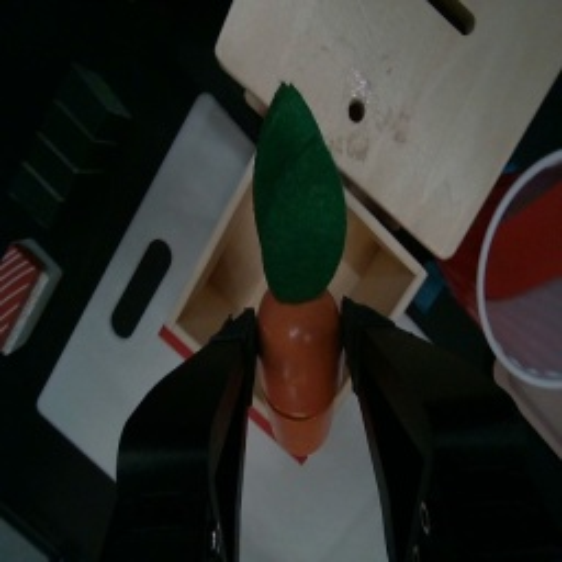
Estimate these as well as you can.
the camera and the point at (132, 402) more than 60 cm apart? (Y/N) N.
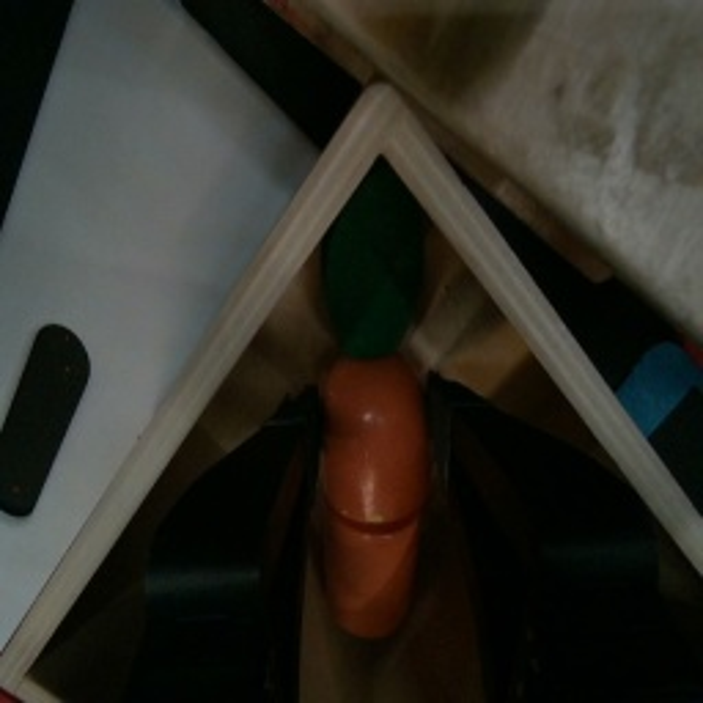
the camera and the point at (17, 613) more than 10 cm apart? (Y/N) Y.
